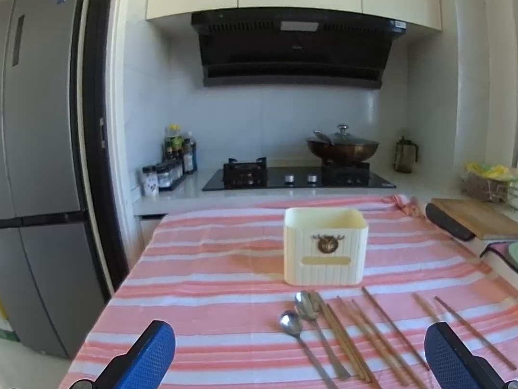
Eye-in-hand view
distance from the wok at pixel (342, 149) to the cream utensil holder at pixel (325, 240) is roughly 696 mm
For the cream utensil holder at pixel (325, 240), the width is 156 mm.
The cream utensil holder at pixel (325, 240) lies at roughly 552 mm from the camera.
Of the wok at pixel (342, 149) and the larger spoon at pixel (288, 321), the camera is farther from the wok.
